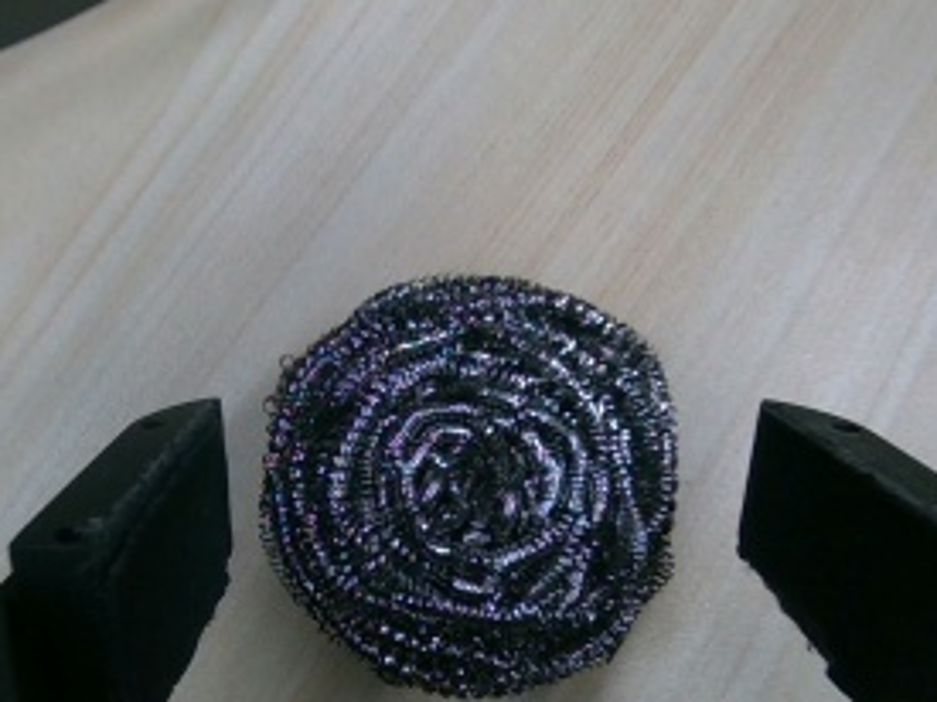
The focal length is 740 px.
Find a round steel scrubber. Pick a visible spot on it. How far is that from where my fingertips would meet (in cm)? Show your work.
Where the fingertips would meet: at (485, 448), depth ≈ 11.4 cm
Round steel scrubber: at (468, 471), depth ≈ 9.2 cm
Forward = object depth - fingertip depth = 9.2 - 11.4 = -2.2 cm
Right of the fingertips ≈ -0.4 cm
Down from the fingertips ≈ 0.2 cm
Distance = √(forward² + right² + down²) = √((-2.2)² + (-0.4)² + 0.2²) = 2.2 cm
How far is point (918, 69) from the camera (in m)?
0.15
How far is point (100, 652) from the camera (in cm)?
6.5
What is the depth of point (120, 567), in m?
0.07
